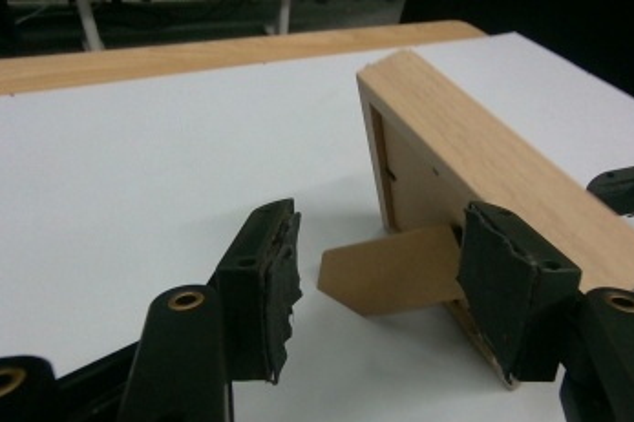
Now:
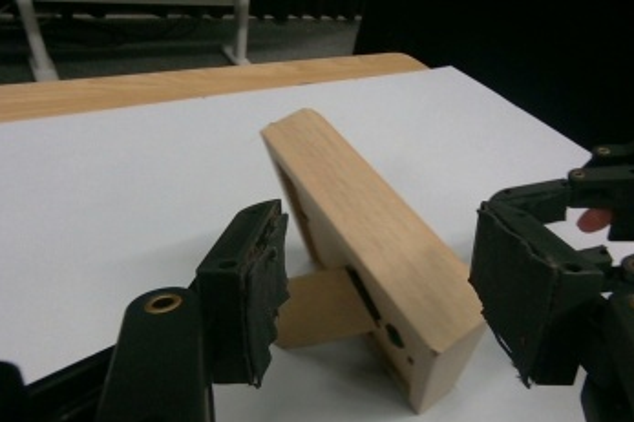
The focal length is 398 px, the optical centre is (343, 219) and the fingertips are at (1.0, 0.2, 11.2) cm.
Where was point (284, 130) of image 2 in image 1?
[382, 72]
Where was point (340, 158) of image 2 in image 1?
[451, 99]
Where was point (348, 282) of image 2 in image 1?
[446, 240]
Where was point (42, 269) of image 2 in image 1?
[117, 229]
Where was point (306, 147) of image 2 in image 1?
[410, 88]
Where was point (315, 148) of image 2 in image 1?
[420, 90]
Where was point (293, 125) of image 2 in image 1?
[392, 66]
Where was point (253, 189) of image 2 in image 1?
[321, 152]
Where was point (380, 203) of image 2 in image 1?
[506, 146]
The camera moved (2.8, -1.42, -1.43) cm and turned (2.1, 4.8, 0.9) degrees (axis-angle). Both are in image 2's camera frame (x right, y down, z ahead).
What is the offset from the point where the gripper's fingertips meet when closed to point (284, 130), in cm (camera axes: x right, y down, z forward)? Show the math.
Same point in image 1: (382, 72)
Lens distortion: small
Without the rotation = (382, 72) rotated by (-2.1, -4.8, -0.9) degrees = (346, 89)
Shift in x = 346 - 284 = 62 px
Pixels from centre = 346 - 343 = 3 px
Depth = (focal length * move right - pixels from centre * move ahead) / shift = (398 * 2.8 - 3 * (-1.43)) / 62 = (1114.4 - (-4.29)) / 62 = 1118.69 / 62 = 18.0 cm
Right of the camera = (x - centre x) * depth / focal length = (284 - 343) * 18.0 / 398 = -2.7 cm
Down from the camera = (y - centre y) * depth / focal length = (130 - 219) * 18.0 / 398 = -4.0 cm
Offset = (right, down, depth) - fingertips = (-2.7, -4.0, 18.0) - (1.0, 0.2, 11.2) = (-3.7, -4.2, 6.8) cm
If I closed now, would that point be between the fingertips? no
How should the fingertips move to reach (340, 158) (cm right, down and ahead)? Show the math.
Same point in image 1: (451, 99)
Lens distortion: small
Without the rotation = (451, 99) rotated by (-2.1, -4.8, -0.9) degrees = (413, 115)
Shift in x = 413 - 340 = 73 px
Pixels from centre = 413 - 343 = 70 px
Depth = (focal length * move right - pixels from centre * move ahead) / shift = (398 * 2.8 - 70 * (-1.43)) / 73 = (1114.4 - (-100.1)) / 73 = 1214.5 / 73 = 16.6 cm
Right of the camera = (x - centre x) * depth / focal length = (340 - 343) * 16.6 / 398 = -0.1 cm
Down from the camera = (y - centre y) * depth / focal length = (158 - 219) * 16.6 / 398 = -2.5 cm
Offset = (right, down, depth) - fingertips = (-0.1, -2.5, 16.6) - (1.0, 0.2, 11.2) = (-1.1, -2.7, 5.4) cm
If I closed now, would that point be between the fingertips? no
